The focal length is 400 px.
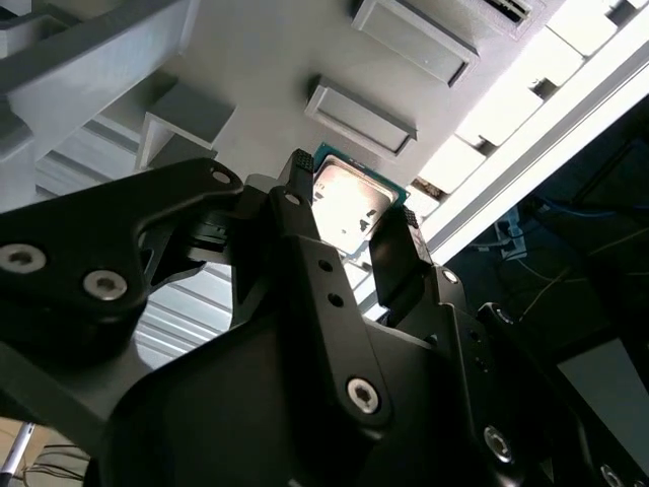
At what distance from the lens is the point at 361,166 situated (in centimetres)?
14.4

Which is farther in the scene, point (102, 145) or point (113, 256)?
point (102, 145)

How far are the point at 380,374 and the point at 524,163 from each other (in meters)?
0.20

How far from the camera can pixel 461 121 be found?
210 mm

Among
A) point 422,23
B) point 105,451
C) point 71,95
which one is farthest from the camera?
point 422,23

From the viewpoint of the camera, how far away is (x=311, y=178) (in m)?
0.13

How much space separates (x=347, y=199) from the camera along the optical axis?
0.15 m

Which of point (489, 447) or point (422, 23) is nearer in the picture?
point (489, 447)

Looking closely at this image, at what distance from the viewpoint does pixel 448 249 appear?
0.28m

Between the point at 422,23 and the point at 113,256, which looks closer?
the point at 113,256

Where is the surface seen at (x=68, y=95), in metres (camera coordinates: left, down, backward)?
(0.077, -0.044, -0.119)

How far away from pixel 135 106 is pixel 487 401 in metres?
0.23

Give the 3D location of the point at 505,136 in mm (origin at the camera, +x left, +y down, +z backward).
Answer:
(-100, -58, -220)

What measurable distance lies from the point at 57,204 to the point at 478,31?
0.18 m

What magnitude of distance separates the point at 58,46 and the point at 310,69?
0.11 m

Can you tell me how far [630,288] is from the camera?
1.35m

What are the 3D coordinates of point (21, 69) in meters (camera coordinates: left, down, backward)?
(0.079, -0.045, -0.104)

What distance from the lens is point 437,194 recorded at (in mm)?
251

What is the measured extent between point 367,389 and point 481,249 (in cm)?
134.1

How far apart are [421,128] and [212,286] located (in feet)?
0.71

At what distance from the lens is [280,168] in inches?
9.58

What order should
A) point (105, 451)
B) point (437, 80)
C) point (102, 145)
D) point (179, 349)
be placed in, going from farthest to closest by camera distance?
point (179, 349), point (102, 145), point (437, 80), point (105, 451)

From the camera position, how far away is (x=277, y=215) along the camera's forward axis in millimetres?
103
